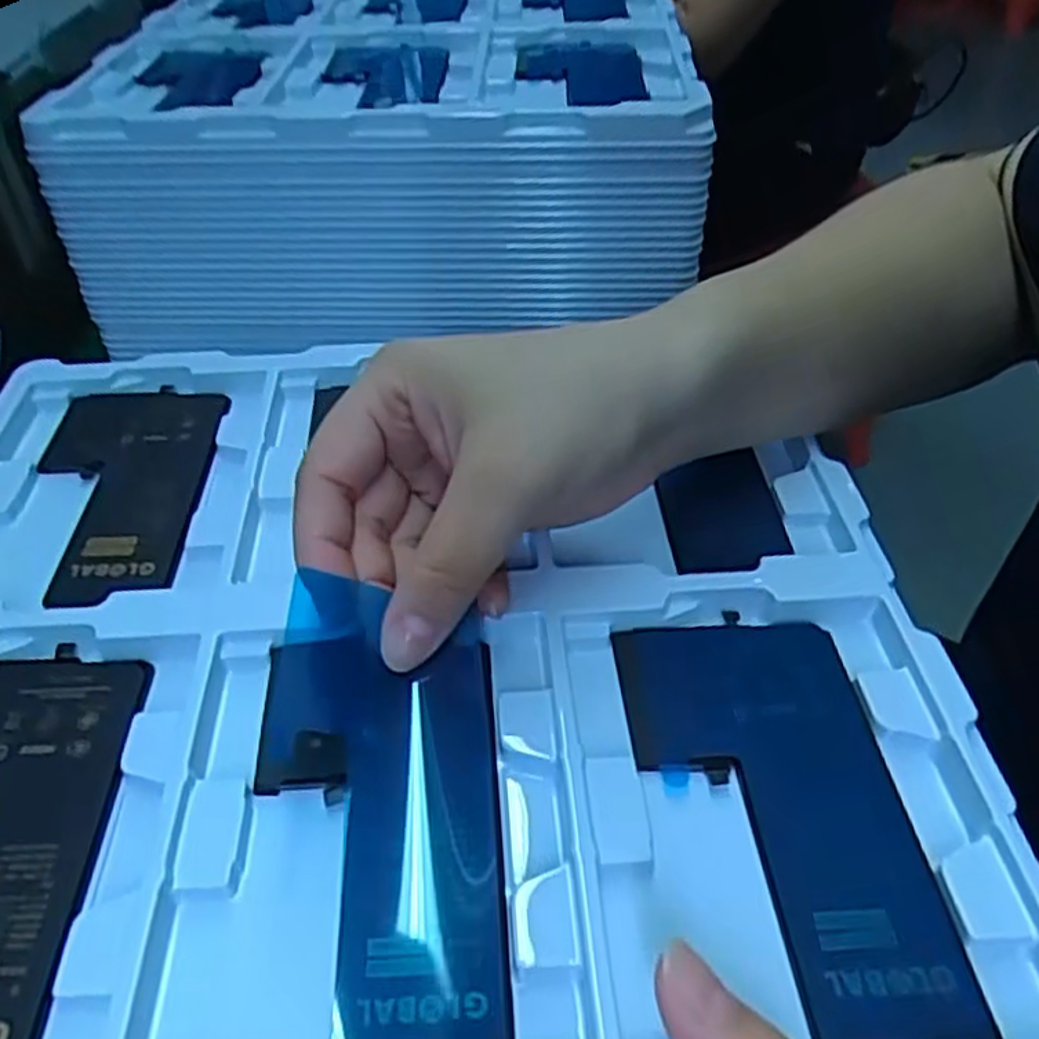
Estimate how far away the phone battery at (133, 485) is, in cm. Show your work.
Edges: (94, 393), (94, 606)
True size ≈ 7.9 cm
Size in the image = 606 - 393 = 213 px
Focal length ≈ 860 px
Distance = focal length × true size / size in the image = 860 × 7.9 / 213 = 31.9 cm
